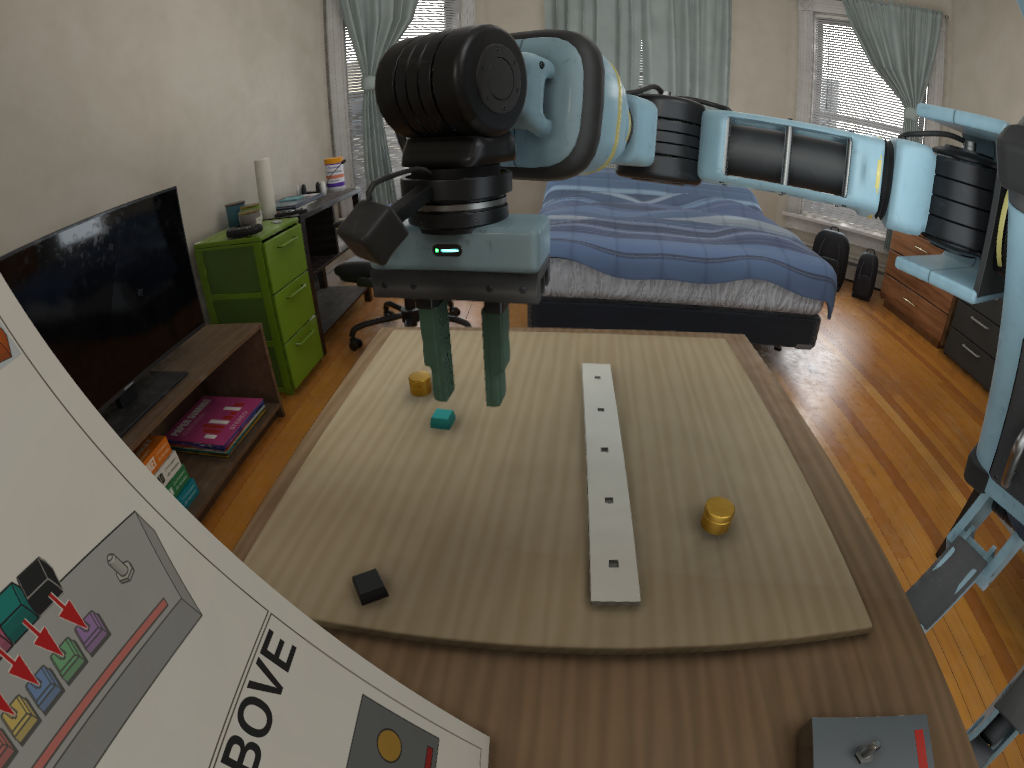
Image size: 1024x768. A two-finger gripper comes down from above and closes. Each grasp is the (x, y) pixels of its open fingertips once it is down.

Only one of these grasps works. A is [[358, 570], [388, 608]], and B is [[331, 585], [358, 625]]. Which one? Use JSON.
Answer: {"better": "A", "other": "misses"}

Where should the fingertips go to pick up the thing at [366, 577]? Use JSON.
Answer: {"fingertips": [[340, 600], [399, 579]]}

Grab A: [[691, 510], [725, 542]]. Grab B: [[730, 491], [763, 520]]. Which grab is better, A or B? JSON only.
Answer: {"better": "A", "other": "misses"}

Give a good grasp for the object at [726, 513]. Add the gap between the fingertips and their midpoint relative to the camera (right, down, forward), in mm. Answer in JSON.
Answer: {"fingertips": [[687, 513], [744, 530]], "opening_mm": 43, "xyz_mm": [143, 97, 332]}

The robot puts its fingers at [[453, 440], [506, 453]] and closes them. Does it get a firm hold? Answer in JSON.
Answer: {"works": false, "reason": "misses"}

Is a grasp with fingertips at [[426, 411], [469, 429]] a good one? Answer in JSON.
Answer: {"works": true}

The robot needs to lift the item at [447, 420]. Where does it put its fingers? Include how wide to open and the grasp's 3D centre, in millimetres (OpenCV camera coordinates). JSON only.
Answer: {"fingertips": [[435, 443], [444, 403]], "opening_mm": 64, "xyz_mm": [-64, 34, 452]}

